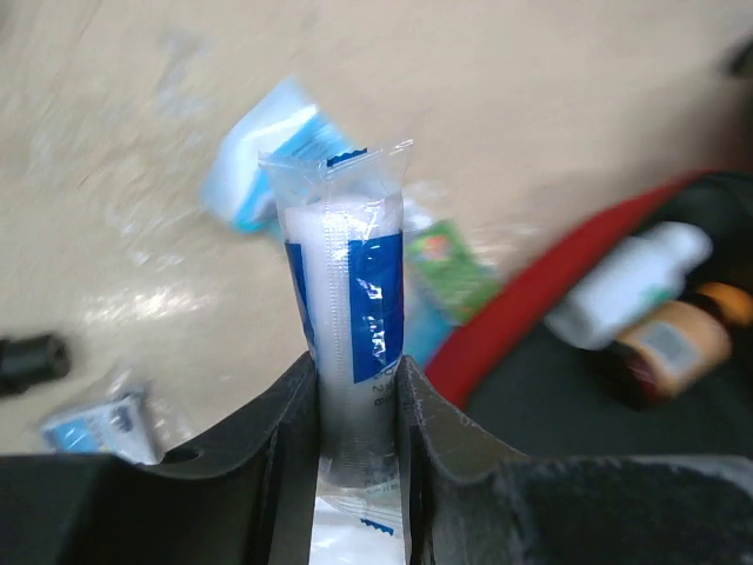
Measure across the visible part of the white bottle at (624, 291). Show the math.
Physical size ~ 10.9 cm
Edge pixels: (567, 343), (696, 227)
Size in pixels = sqrt((696 - 567)**2 + (343 - 227)**2) = 173 px
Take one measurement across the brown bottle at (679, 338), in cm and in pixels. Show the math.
Physical size ~ 4.5 cm
Edge pixels: (658, 309), (704, 373)
Size in pixels = sqrt((704 - 658)**2 + (373 - 309)**2) = 79 px
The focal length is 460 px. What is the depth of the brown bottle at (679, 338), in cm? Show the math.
Distance from the camera = focal length * physical size / size in pixels = 460 * 4.5 / 79 = 26.2 cm
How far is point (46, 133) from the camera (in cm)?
25.5
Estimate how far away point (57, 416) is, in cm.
23.9
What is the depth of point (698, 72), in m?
0.34
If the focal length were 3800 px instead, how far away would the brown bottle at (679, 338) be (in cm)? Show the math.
Distance from the camera = focal length * physical size / size in pixels = 3800 * 4.5 / 79 = 216.5 cm
